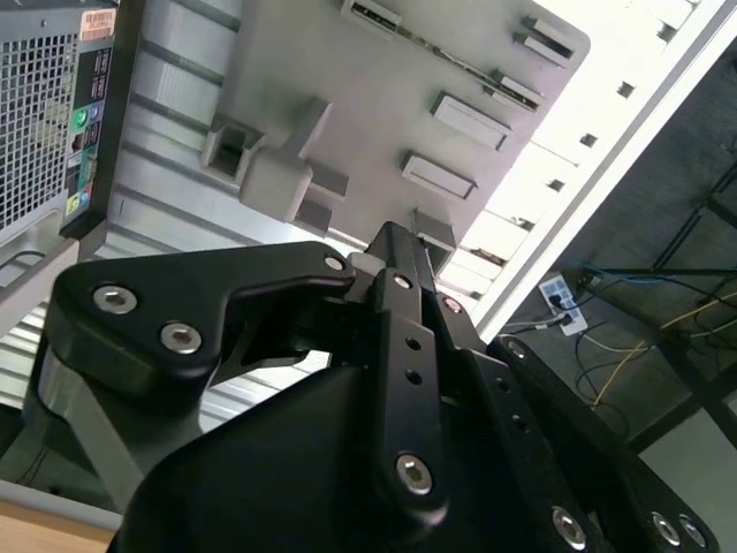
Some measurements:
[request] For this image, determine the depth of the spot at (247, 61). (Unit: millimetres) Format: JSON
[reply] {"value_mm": 316}
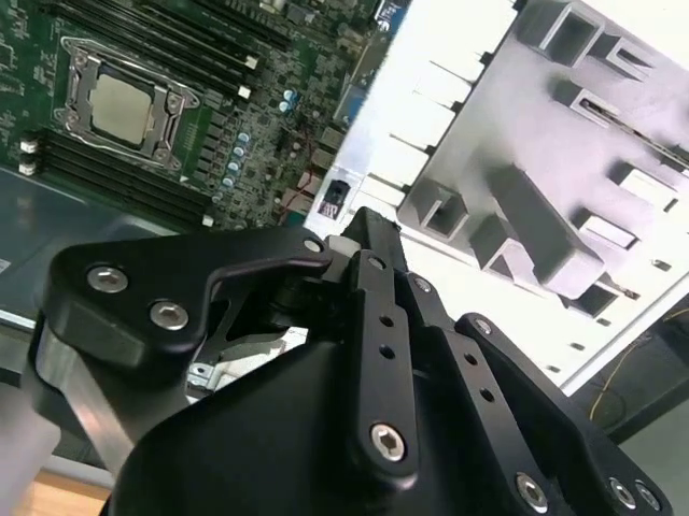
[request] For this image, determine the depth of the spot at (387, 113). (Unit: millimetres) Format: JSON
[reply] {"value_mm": 176}
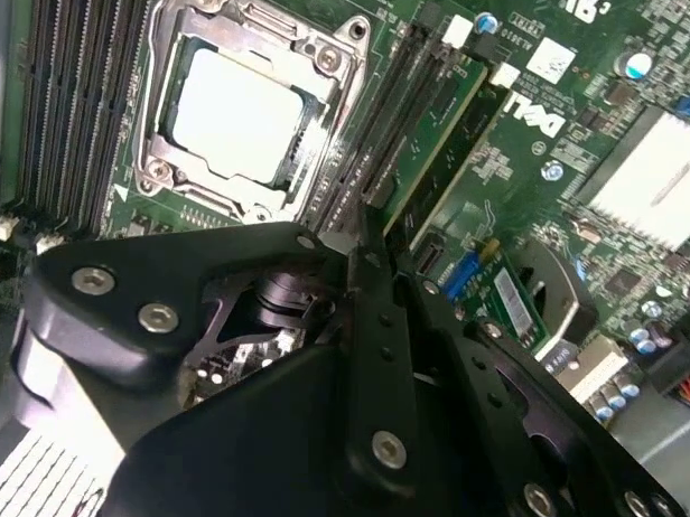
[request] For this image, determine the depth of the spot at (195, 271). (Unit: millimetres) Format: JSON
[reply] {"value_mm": 84}
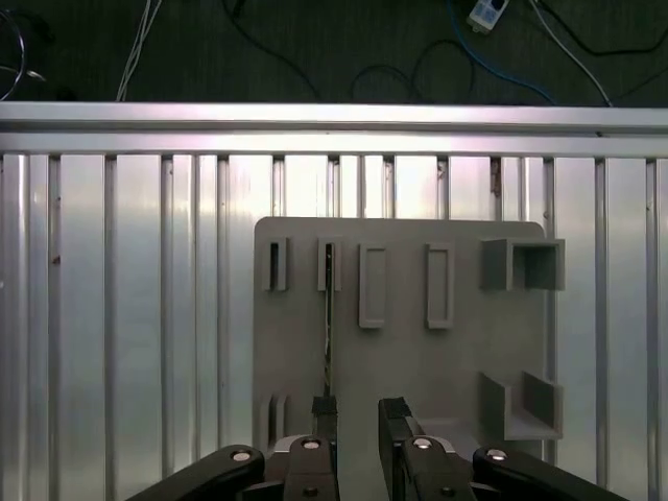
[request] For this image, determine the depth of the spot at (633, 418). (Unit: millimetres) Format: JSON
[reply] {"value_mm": 304}
